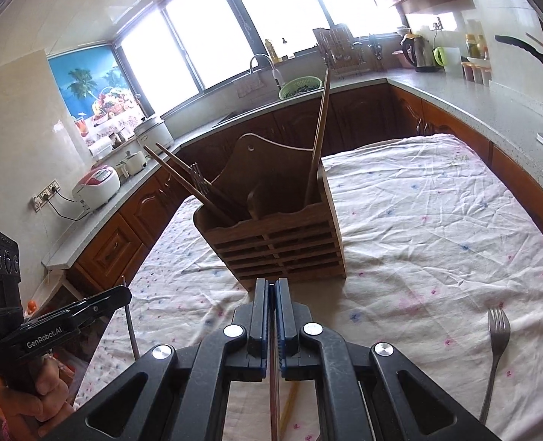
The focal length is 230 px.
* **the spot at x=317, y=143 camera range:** 21.7 centimetres.
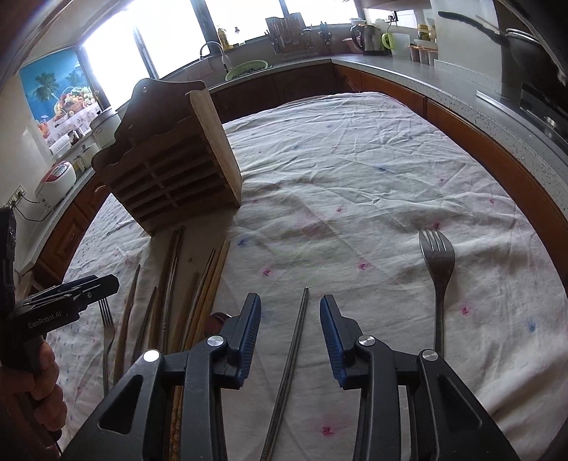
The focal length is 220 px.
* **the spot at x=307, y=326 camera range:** 13.7 centimetres.
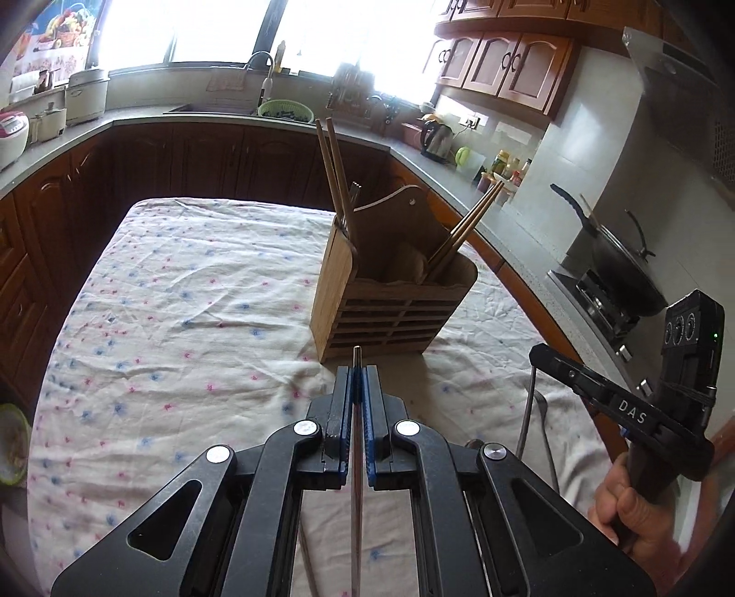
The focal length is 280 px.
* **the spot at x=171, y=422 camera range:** 19.2 centimetres.
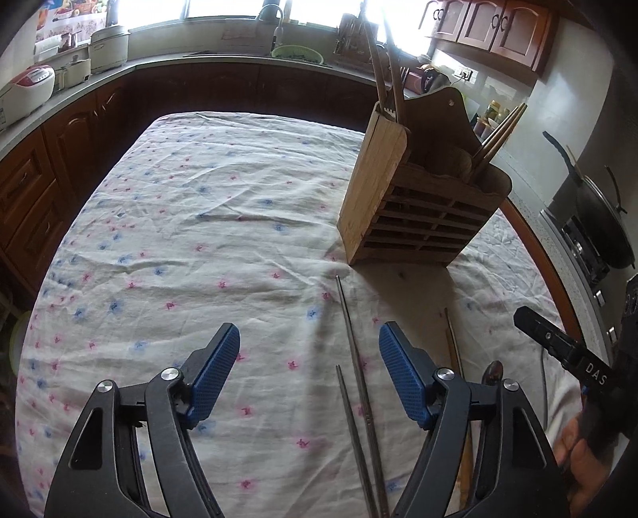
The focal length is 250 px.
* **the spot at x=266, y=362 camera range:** 16.0 centimetres.
